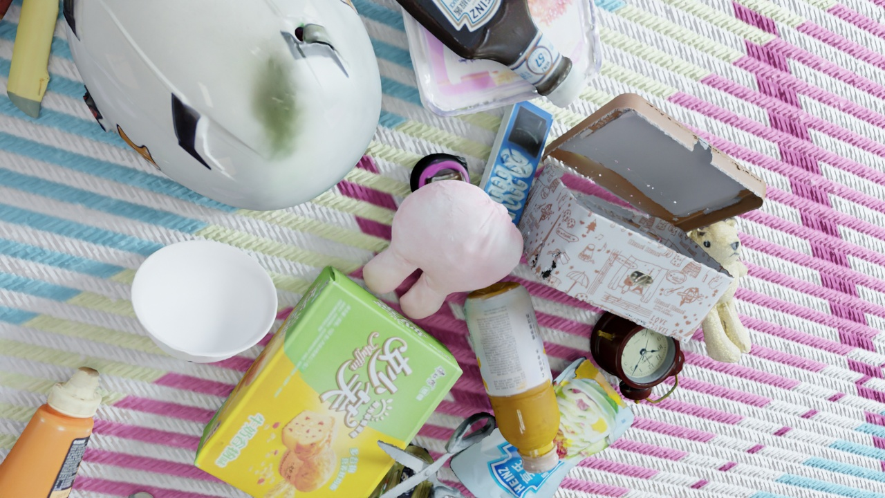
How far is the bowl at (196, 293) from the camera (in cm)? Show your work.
Endpoints: (131, 301), (278, 301)
Actual size: about 12.9 cm
Apparent size = 278 - 131 = 147 px
Focal length: about 630 px
Distance from the camera = focal length * actual size / apparent size = 630 * 12.9 / 147 = 55.3 cm
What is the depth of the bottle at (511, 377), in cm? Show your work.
Endpoints: (491, 285), (543, 471)
Actual size: about 19.3 cm
Apparent size = sqrt((543 - 491)^2 + (471 - 285)^2) = 193 px
Distance from the camera = focal length * actual size / apparent size = 630 * 19.3 / 193 = 63.0 cm
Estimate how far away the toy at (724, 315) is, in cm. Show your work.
Endpoints: (713, 223), (733, 363)
Actual size: about 15.2 cm
Apparent size = sqrt((733 - 713)^2 + (363 - 223)^2) = 141 px
Distance from the camera = focal length * actual size / apparent size = 630 * 15.2 / 141 = 67.9 cm
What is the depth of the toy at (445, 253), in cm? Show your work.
Endpoints: (488, 195), (401, 310)
Actual size: about 13.4 cm
Apparent size = sqrt((488 - 401)^2 + (310 - 195)^2) = 144 px
Distance from the camera = focal length * actual size / apparent size = 630 * 13.4 / 144 = 58.6 cm
